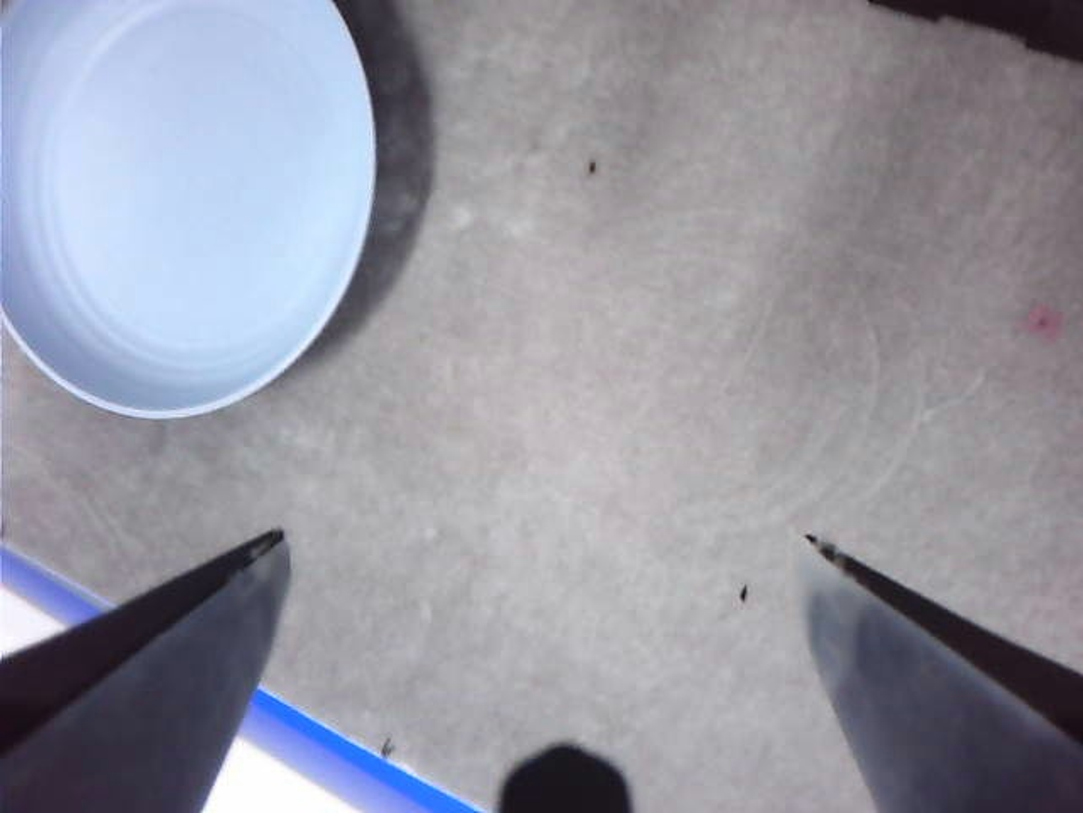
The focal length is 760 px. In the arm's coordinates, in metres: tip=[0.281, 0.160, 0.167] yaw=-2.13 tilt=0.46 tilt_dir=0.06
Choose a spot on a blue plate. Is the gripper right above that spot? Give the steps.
Blue plate: at (176, 187)
Where the gripper would land: (667, 476)
Gap right in the image ≈ -0.210 m
Gap up in the image ≈ 0.117 m
Image right, in the arm's axes = (cos(yaw), sin(yaw)) = (cos(-2.13), sin(-2.13)) = (-0.531, -0.848)
Image up, in the arm's axes = (-sin(yaw), cos(yaw)) = (0.848, -0.531)
Move = gap right × image right + gap up × image up = -0.210 × (-0.531, -0.848) + 0.117 × (0.848, -0.531) = (0.211, 0.116) m
Goal = tip + move = (0.281, 0.160) + (0.211, 0.116) = (0.492, 0.276) m
Distance to move = √(0.211² + 0.116²) = 0.241 m
Lined up (within 0.02 m)? 0.241 ≥ 0.02, so no
